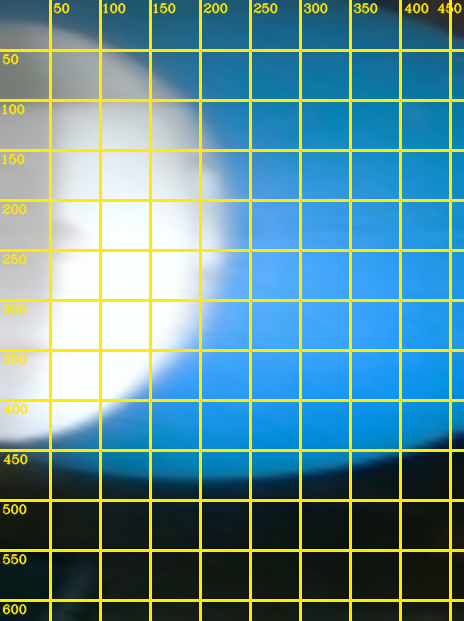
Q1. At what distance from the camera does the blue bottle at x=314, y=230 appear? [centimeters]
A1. Roughly 8.8 cm.

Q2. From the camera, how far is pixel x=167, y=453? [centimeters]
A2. Roughly 10.0 cm from the viewpoint.

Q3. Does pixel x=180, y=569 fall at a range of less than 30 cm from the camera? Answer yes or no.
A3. Yes.

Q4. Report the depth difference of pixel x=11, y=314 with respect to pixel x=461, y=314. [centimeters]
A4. Just about -3.0 cm.

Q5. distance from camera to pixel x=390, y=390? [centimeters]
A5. Estimated at 9.9 cm.

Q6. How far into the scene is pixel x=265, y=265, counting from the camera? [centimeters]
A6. It's about 8.7 cm away.

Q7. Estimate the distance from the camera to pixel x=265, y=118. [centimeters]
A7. 8.7 cm from the camera.

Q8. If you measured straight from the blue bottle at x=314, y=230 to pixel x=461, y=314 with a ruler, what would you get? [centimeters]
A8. Somewhere around 1.8 cm.

